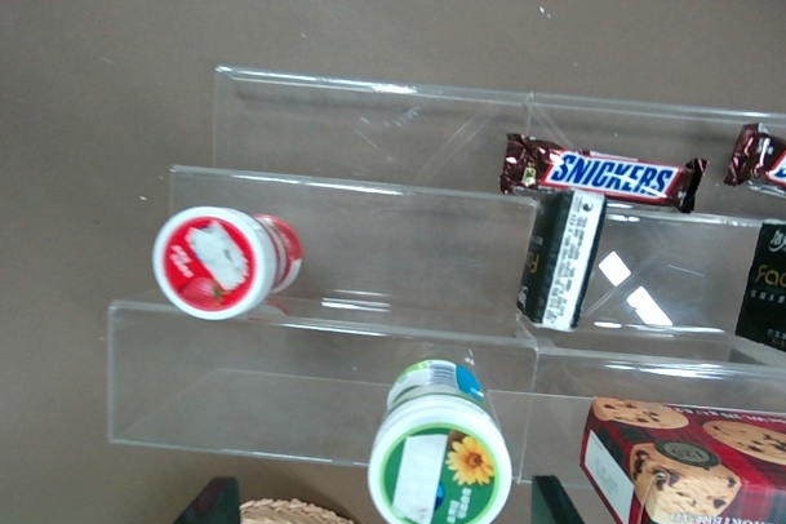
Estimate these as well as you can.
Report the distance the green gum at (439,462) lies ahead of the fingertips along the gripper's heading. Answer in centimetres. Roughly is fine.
Approximately 3 cm.

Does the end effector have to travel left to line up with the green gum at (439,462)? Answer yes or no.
No.

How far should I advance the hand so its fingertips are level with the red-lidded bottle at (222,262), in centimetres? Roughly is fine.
Approximately 9 cm.

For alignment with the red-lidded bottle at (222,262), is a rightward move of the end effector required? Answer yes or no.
No.

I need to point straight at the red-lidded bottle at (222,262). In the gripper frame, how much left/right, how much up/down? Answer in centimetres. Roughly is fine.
Left by 9 cm, then up by 7 cm.

